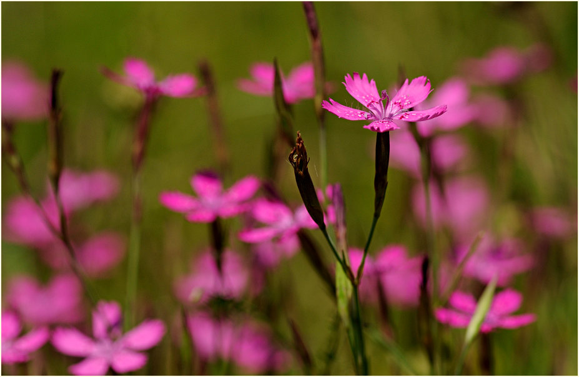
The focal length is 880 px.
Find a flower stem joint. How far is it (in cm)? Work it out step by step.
Position in the image: (306, 182)
Edges: (297, 132), (320, 228)
Size in the image = √((320 - 297)² + (228 - 132)²) = 99 px
True size ≈ 1.5 cm
Distance from the camera = focal length · true size / size in the image = 880 · 1.5 / 99 = 13.3 cm
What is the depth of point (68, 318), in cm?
22.0
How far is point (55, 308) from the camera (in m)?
0.218
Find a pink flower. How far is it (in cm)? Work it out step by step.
Position in the image: (386, 108)
Edges: (321, 102), (445, 105)
Size in the image = √((445 - 321)² + (105 - 102)²) = 124 px
True size ≈ 1.9 cm
Distance from the camera = focal length · true size / size in the image = 880 · 1.9 / 124 = 13.5 cm
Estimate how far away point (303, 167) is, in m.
0.130
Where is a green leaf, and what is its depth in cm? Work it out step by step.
Position in the image: (480, 312)
Edges: (465, 346), (496, 276)
Size in the image = √((496 - 465)² + (346 - 276)²) = 77 px
True size ≈ 1.3 cm
Distance from the camera = focal length · true size / size in the image = 880 · 1.3 / 77 = 14.9 cm
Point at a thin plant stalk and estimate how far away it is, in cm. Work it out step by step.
Position in the image: (137, 208)
Edges: (128, 328), (148, 93)
Size in the image = √((148 - 128)² + (328 - 93)²) = 236 px
True size ≈ 4.7 cm
Distance from the camera = focal length · true size / size in the image = 880 · 4.7 / 236 = 17.5 cm
